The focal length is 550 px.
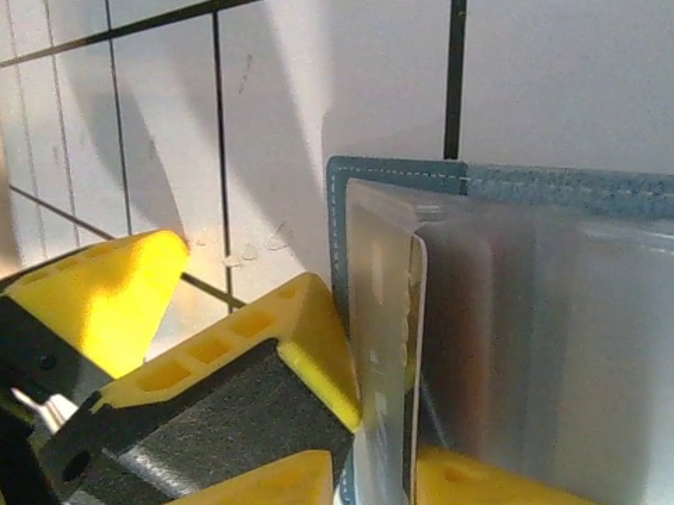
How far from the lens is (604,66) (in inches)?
3.49

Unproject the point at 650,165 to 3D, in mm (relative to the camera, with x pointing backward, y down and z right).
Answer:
(-85, -14, 49)

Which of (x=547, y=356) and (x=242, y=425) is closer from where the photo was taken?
(x=547, y=356)

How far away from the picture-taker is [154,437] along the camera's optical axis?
9.9 centimetres

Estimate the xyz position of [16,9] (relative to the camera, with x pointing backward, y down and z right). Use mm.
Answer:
(-378, -162, -213)

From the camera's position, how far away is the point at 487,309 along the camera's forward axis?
9.1 centimetres

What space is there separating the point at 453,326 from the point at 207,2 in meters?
0.144

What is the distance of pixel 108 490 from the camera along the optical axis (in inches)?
3.87

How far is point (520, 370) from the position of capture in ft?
0.300

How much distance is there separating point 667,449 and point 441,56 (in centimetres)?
8.3

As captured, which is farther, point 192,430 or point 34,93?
point 34,93

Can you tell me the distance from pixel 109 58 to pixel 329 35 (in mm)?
162

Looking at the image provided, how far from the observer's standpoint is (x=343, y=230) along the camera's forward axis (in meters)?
0.143

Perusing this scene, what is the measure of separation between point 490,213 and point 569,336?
0.077 ft

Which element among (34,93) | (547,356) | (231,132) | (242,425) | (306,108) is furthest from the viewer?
(34,93)

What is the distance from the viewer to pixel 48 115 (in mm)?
362

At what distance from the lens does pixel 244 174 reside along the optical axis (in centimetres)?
18.3

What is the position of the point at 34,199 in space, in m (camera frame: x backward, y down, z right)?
(-0.435, -0.041, -0.234)

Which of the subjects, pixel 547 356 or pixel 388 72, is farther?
pixel 388 72

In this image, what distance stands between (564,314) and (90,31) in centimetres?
27.3

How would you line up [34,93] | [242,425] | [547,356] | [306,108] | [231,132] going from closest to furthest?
[547,356] < [242,425] < [306,108] < [231,132] < [34,93]

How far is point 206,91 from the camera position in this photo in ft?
0.637
